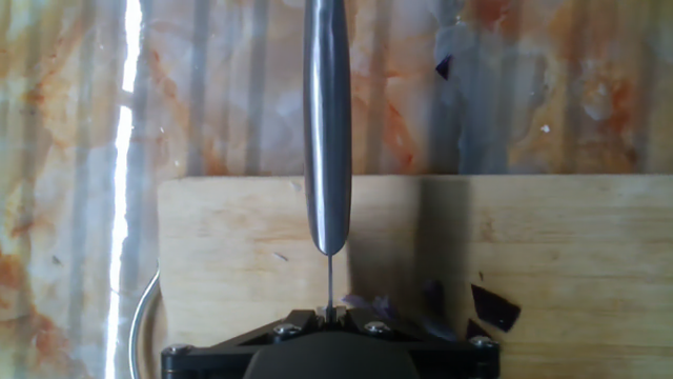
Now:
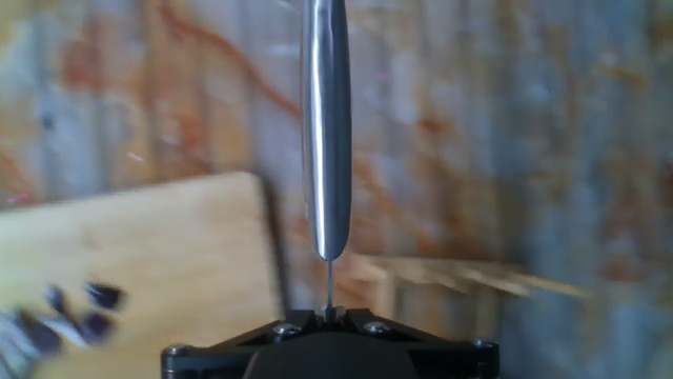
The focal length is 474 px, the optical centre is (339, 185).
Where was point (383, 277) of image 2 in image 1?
out of view
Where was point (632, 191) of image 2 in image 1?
out of view
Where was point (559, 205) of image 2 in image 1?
out of view
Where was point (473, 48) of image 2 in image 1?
out of view
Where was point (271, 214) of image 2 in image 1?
out of view
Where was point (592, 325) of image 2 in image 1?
out of view
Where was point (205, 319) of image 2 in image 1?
out of view
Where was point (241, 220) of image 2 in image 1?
out of view
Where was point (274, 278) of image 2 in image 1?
out of view
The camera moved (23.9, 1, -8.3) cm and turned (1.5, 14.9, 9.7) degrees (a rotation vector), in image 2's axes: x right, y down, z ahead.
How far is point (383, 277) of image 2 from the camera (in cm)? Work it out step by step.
Same point in image 1: out of view, so can't triangulate
Depth by eye ≈ 43.4 cm
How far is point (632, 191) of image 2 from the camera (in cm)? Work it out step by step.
Same point in image 1: out of view, so can't triangulate
Depth by eye ≈ 47.0 cm
